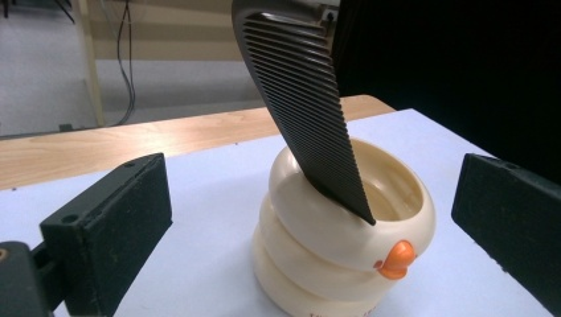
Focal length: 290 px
Question: the depth at pixel (334, 218)? Round it.
Answer: 14 cm

Question: distance pixel (173, 98) and pixel (215, 167)
Round it.
Answer: 164 cm

Question: How much distance separates the camera from pixel (369, 245)? Round it.
Answer: 14 cm

Question: What's the z-distance of pixel (215, 167) from the camera? Round it.
Answer: 30 cm

Question: Between pixel (328, 226) and pixel (173, 98), which is further from where the shot was taken?
Answer: pixel (173, 98)

Question: From the camera, how far is pixel (69, 139)? Round it.
Answer: 31 cm

Question: At what distance from the camera does pixel (189, 151) appear? Round it.
Answer: 34 cm

Question: Between pixel (369, 245) and pixel (189, 151), how far is it? Round it.
Answer: 25 cm

